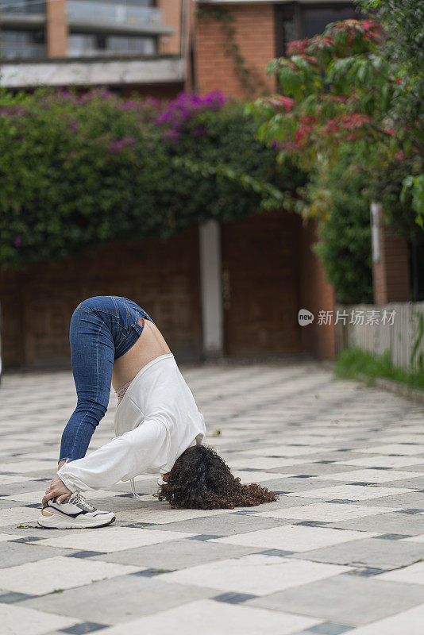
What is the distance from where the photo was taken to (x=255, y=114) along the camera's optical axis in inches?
309

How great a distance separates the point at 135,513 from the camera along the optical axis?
4.16 m

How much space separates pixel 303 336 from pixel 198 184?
13.3 ft

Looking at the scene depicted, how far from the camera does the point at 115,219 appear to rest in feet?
49.6

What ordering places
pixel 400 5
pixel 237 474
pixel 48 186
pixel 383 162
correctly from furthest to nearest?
1. pixel 48 186
2. pixel 383 162
3. pixel 400 5
4. pixel 237 474

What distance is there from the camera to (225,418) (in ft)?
28.0

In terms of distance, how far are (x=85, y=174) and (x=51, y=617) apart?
12.6 m

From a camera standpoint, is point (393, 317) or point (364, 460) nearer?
point (364, 460)

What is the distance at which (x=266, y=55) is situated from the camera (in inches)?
626

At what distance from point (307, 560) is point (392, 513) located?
89 centimetres

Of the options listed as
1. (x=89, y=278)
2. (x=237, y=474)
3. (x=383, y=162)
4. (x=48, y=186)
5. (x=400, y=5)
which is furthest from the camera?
(x=89, y=278)

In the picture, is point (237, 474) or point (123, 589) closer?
point (123, 589)

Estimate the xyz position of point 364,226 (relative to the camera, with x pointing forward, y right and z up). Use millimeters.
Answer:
(13070, 2151, 1279)

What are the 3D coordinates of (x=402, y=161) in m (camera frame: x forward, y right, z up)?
(9.96, 2.05, 1.67)

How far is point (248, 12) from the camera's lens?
1596cm

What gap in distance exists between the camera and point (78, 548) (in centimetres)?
346

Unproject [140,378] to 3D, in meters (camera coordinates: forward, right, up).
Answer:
(4.29, -0.33, -0.28)

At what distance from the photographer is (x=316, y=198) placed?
13531 mm

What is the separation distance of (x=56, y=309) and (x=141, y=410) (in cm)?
1348

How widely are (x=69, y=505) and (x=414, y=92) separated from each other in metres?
4.95

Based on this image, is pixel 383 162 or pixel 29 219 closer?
pixel 383 162

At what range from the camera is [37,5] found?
37469 mm

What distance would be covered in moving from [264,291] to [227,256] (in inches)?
38.4
